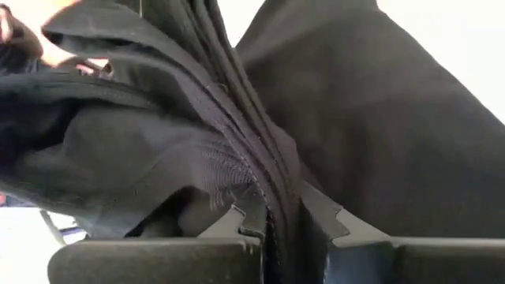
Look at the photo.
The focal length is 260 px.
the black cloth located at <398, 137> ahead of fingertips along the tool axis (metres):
0.035
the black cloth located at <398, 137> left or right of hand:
right
